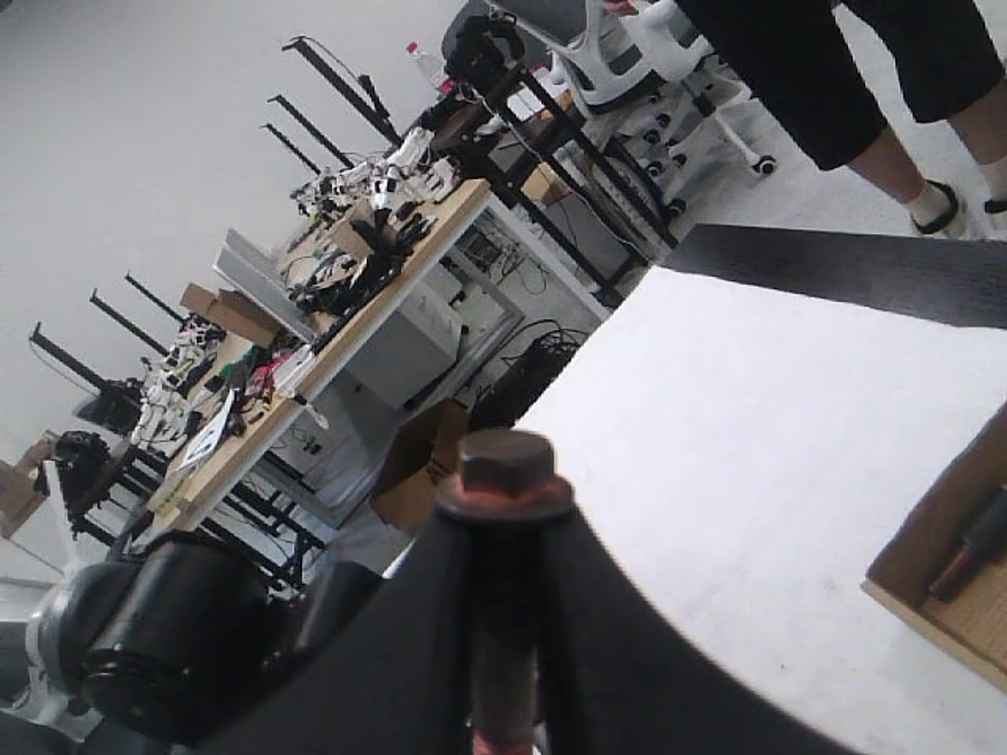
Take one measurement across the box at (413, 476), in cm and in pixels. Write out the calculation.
True size ≈ 42.9 cm
Edges: (390, 523), (452, 399)
Size in pixels = √((452 − 390)² + (523 − 399)²) = 139 px
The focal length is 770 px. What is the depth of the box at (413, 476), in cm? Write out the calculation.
Depth = focal length × true size / size in pixels = 770 × 42.9 / 139 = 237.6 cm
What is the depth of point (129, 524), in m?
2.588
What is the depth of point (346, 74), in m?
2.126
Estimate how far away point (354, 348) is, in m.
1.901
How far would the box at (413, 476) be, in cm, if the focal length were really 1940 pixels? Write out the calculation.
Depth = focal length × true size / size in pixels = 1940 × 42.9 / 139 = 598.7 cm
